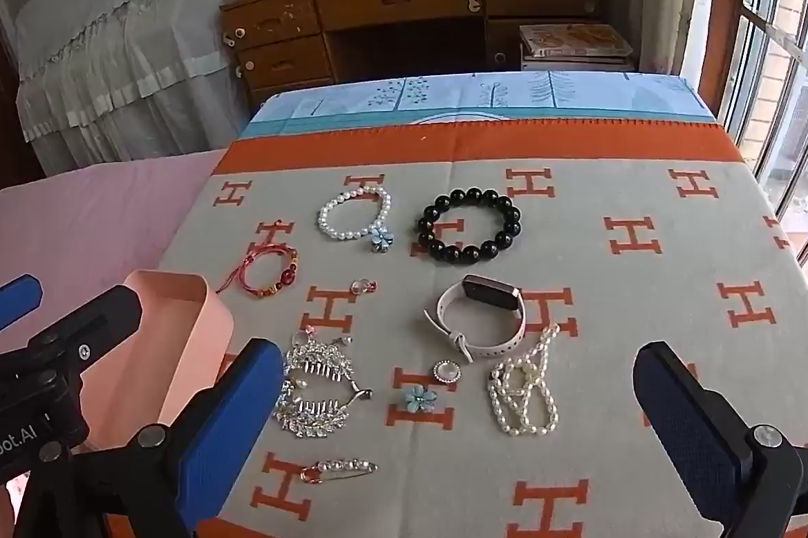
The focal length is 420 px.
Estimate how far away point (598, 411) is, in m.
0.25
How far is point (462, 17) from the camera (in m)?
1.11
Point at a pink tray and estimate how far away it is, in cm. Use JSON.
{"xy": [149, 376], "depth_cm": 29.4}
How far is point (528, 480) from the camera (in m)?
0.23
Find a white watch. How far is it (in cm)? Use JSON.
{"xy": [483, 289], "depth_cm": 31.3}
